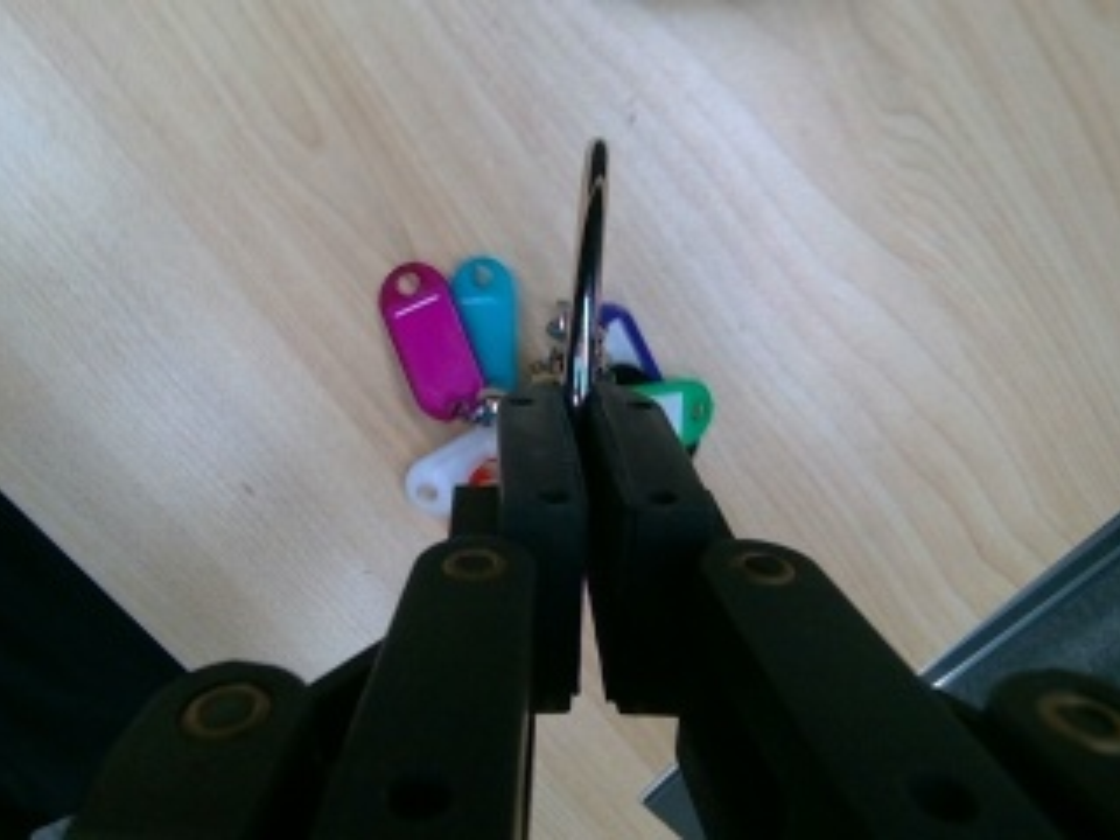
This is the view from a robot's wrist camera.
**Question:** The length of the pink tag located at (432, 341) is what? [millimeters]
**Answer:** About 46mm

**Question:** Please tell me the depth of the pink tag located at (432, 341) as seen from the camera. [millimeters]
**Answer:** About 219mm

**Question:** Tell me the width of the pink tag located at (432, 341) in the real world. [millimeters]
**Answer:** About 18mm

